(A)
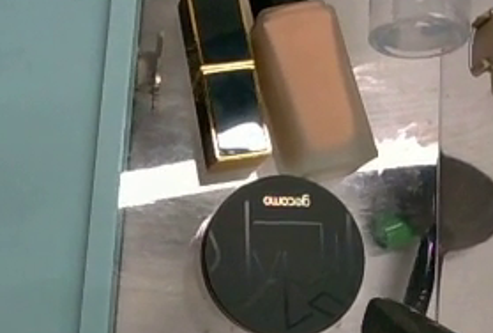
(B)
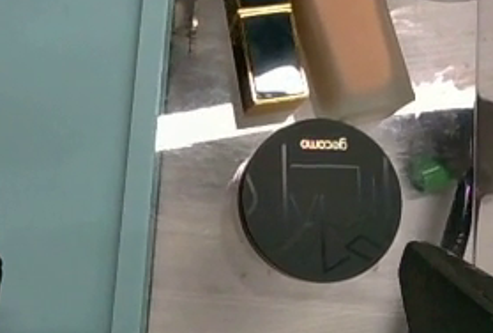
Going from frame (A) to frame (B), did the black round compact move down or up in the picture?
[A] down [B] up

B

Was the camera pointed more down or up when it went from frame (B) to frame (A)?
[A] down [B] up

B

